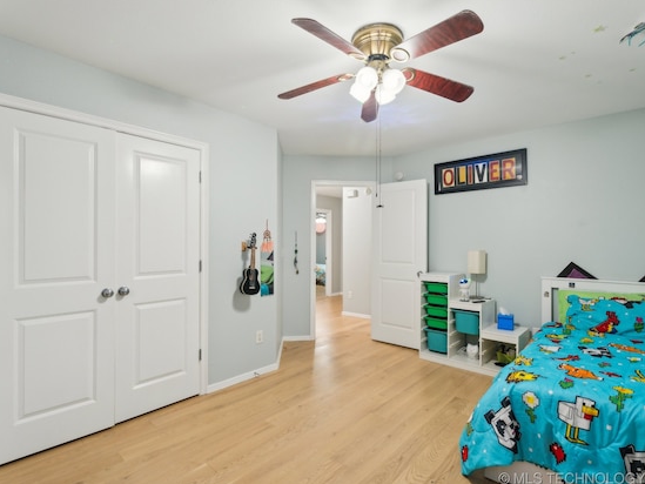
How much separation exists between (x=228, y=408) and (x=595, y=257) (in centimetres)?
355

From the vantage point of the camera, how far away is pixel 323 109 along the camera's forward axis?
2.93 meters

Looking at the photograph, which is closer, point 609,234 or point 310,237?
point 609,234

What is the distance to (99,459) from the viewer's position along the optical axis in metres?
2.05

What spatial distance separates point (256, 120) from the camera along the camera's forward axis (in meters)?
3.22

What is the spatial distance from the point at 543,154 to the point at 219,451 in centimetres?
386

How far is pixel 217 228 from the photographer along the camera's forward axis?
299cm

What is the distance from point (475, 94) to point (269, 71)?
5.31 ft

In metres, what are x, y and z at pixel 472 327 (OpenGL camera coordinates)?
(1.61, -0.91, -3.44)

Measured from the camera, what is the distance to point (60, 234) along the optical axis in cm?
219

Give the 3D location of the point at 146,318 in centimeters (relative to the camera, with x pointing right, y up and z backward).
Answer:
(-135, -59, -259)

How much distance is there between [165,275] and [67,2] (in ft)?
5.77

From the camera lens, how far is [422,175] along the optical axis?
13.9ft

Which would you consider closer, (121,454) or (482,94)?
(121,454)

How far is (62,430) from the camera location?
220 centimetres

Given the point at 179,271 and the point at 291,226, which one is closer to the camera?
the point at 179,271

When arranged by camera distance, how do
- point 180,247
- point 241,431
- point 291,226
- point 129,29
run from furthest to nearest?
1. point 291,226
2. point 180,247
3. point 241,431
4. point 129,29

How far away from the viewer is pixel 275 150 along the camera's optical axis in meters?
3.42

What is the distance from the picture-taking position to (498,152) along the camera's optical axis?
3.58 metres

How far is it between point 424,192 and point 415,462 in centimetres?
291

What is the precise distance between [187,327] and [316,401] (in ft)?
4.08

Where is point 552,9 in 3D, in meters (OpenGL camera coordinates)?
(1.17, 1.18, -1.62)

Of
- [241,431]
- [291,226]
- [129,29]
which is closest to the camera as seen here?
[129,29]
